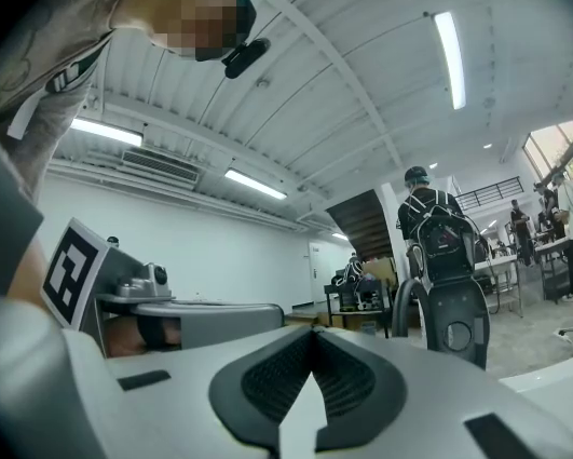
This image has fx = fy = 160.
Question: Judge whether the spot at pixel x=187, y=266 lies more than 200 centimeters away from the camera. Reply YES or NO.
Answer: YES

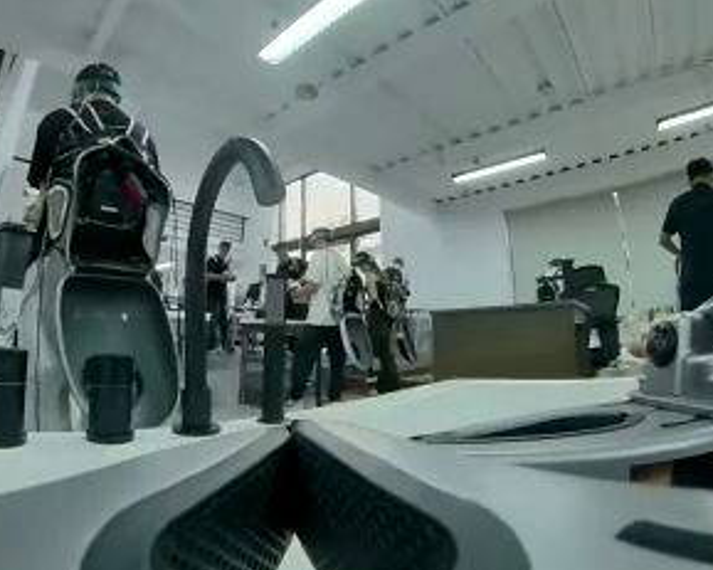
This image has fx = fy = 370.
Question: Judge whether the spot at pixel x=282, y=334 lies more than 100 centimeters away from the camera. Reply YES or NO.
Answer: NO

